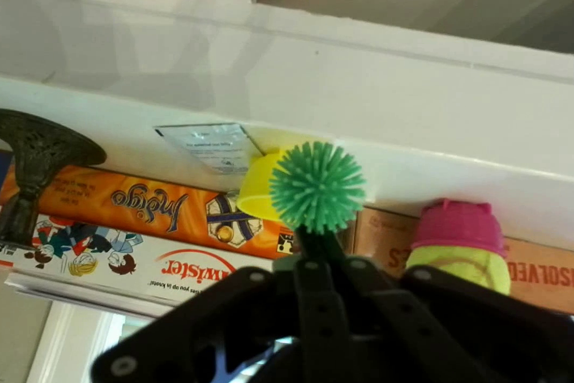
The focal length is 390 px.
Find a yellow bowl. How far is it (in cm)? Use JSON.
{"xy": [257, 188], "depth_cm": 24.4}
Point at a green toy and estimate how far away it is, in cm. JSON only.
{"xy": [318, 186], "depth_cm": 15.0}
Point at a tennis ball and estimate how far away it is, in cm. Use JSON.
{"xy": [461, 263], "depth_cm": 25.1}
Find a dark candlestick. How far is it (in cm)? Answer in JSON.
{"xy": [32, 167], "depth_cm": 29.9}
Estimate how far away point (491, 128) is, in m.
0.221
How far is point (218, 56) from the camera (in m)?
0.237
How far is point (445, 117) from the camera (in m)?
0.223
